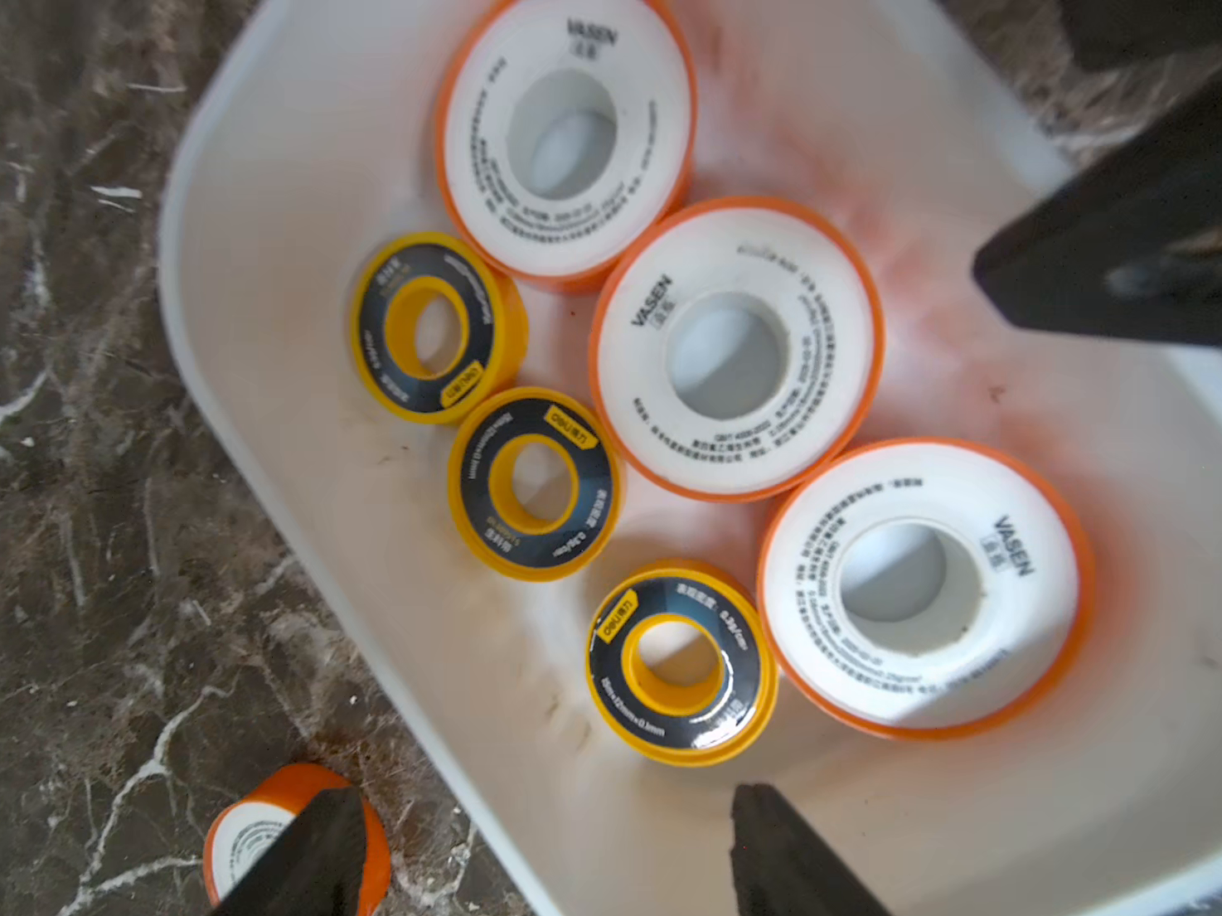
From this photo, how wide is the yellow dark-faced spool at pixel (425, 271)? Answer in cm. approx. 5.7 cm
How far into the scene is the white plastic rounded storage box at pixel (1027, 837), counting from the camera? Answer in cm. approx. 11.5 cm
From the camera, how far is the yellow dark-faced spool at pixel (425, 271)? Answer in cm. approx. 17.1 cm
